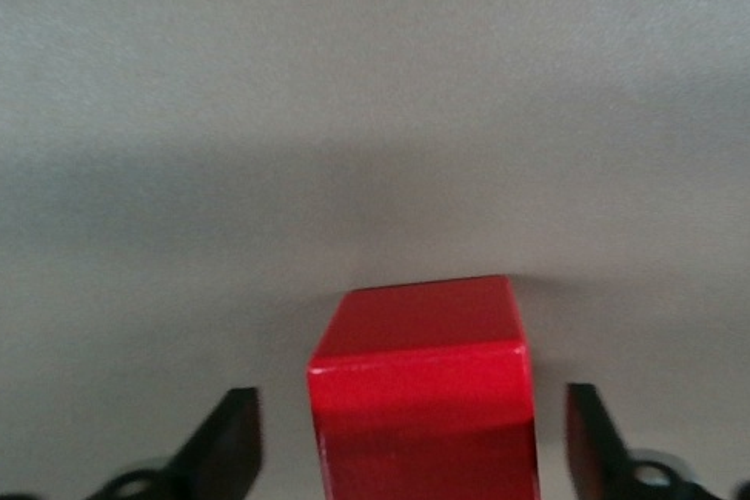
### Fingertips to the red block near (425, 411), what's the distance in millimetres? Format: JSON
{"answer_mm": 35}

